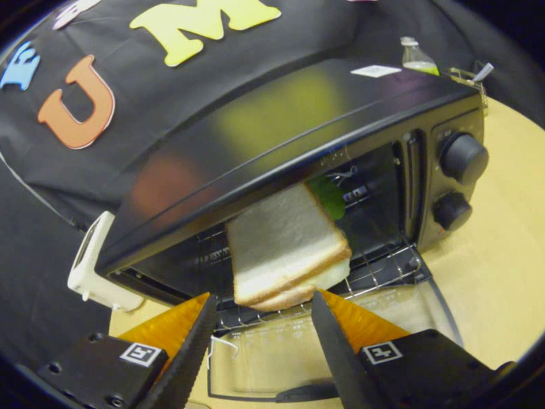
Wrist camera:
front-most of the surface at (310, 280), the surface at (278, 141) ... the surface at (278, 141)
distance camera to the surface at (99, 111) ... 17.6 in
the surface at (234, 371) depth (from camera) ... 7.7 in
